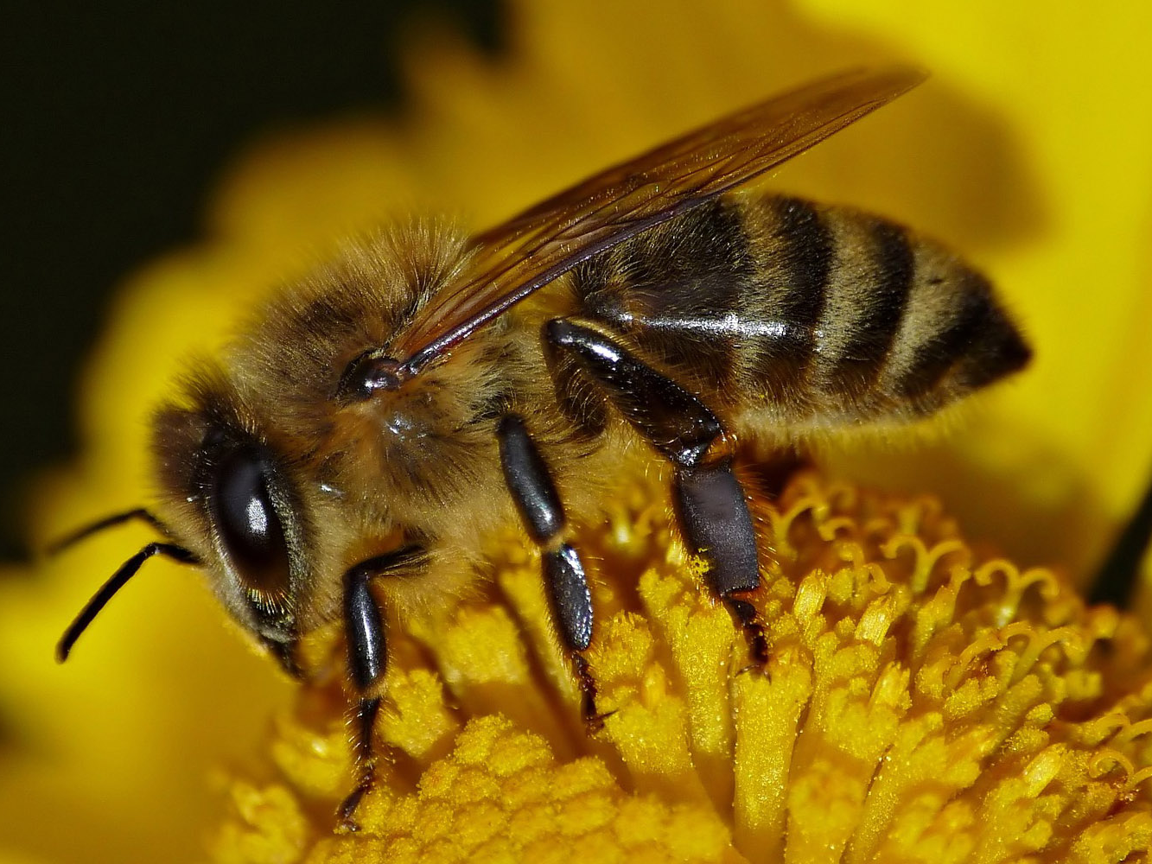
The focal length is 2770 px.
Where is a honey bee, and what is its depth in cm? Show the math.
Position in the image: (557, 390)
Endpoints: (58, 652), (933, 244)
Apparent size = √((933 − 58)² + (652 − 244)²) = 965 px
Physical size ≈ 1.3 cm
Distance = focal length × physical size / apparent size = 2770 × 1.3 / 965 = 3.7 cm
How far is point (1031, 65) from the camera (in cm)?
4.5
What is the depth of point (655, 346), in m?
0.037
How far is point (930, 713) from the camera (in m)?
0.038
